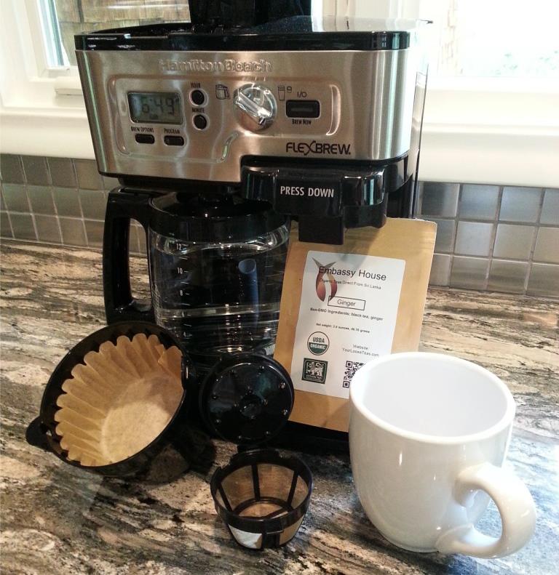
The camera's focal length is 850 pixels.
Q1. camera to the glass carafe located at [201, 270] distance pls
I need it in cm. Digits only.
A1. 63.4

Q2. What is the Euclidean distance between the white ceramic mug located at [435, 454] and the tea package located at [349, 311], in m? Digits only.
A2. 0.144

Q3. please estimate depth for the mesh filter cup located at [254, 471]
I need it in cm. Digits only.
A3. 57.0

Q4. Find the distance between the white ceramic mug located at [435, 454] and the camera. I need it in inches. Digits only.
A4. 19.1

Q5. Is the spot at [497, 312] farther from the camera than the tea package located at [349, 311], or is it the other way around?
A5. spot at [497, 312]

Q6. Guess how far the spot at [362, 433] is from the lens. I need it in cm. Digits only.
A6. 51.3

